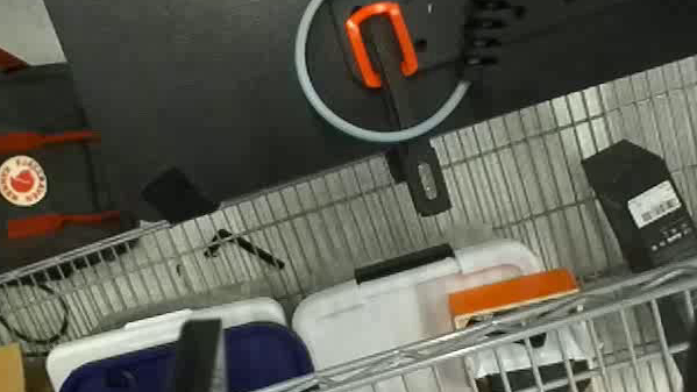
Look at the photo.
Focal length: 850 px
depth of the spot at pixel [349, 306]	97.6 centimeters.
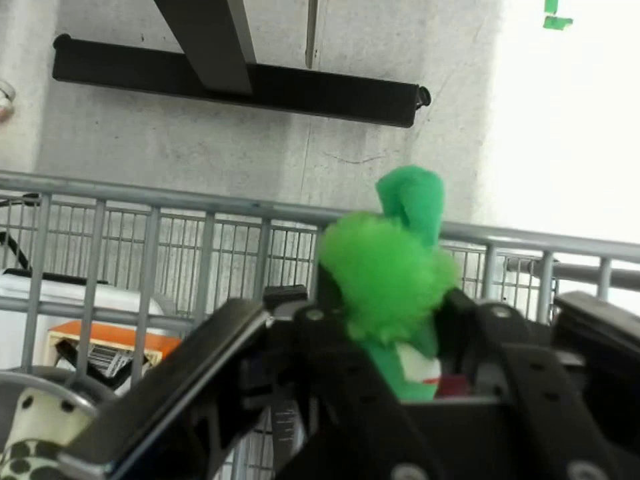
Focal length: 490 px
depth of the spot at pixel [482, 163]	87.3 centimeters.
